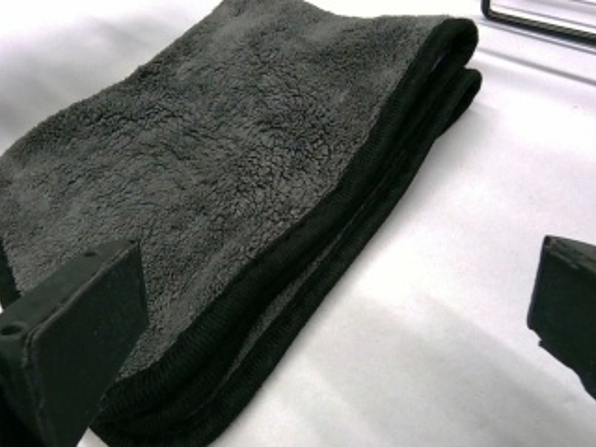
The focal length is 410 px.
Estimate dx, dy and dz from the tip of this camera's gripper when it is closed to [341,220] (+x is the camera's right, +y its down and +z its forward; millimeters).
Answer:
(7, -9, 33)

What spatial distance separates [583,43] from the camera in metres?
0.19

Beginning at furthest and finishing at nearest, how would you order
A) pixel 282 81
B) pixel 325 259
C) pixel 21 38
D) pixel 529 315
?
pixel 21 38 → pixel 282 81 → pixel 325 259 → pixel 529 315

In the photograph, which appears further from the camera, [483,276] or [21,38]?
[21,38]

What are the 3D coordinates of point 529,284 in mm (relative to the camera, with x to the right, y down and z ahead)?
(76, 20, 132)

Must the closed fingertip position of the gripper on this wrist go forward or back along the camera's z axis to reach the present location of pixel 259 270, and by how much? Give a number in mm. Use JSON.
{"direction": "forward", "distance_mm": 21}

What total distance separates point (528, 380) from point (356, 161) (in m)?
0.09

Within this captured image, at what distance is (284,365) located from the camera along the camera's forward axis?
133mm

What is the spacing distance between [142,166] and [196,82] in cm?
5.4

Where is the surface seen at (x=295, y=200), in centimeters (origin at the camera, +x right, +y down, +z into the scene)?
(-0.1, -0.8, 14.5)

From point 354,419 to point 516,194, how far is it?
0.10 meters

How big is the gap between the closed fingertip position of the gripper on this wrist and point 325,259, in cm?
3.1

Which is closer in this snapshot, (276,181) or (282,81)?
(276,181)

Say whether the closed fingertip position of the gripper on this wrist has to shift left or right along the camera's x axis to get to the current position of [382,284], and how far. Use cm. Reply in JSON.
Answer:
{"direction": "right", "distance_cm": 2.1}

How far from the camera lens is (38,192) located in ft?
0.58

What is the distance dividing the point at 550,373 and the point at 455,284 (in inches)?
1.45

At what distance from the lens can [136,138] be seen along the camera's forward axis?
0.594 feet

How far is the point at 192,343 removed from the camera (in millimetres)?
122

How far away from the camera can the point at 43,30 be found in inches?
12.82

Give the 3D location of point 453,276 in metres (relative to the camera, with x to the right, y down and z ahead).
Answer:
(0.054, 0.018, 0.139)

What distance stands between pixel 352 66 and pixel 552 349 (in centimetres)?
13.4

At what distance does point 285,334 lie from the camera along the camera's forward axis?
133mm

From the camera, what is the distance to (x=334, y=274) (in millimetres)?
142

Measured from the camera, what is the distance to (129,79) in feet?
0.68

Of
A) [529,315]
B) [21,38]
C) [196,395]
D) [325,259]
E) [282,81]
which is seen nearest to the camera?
[529,315]

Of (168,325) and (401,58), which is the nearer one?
(168,325)

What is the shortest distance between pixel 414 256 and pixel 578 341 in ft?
0.23
